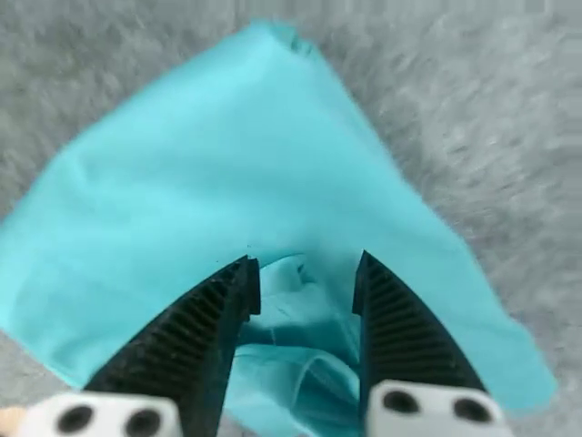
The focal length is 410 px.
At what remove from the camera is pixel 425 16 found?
126mm

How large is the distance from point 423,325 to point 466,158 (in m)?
0.073

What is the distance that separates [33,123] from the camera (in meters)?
0.149

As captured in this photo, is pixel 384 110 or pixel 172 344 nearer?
pixel 172 344

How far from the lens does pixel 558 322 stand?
0.178 meters

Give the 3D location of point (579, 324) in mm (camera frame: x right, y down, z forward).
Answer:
(127, 48, 178)

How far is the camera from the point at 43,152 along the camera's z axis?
0.505 feet

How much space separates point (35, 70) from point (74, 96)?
0.014m

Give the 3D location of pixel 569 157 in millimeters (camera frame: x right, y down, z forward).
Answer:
(99, -19, 144)

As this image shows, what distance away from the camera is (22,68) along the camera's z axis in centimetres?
14.0

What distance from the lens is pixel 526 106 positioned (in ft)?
0.449

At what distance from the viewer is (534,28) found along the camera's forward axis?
0.413ft

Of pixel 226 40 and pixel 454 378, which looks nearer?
pixel 454 378

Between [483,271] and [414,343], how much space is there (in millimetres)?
91

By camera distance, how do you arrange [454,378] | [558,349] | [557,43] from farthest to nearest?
[558,349] → [557,43] → [454,378]

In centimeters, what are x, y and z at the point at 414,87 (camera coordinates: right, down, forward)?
(4.2, -4.1, 13.5)

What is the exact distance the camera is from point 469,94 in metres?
0.136

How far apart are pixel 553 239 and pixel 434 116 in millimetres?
71

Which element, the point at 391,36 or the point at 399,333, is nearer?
the point at 399,333

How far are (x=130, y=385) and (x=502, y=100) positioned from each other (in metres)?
0.135

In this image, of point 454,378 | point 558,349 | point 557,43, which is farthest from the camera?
point 558,349

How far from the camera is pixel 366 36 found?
0.129m

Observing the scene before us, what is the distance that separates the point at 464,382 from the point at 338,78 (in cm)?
9.6
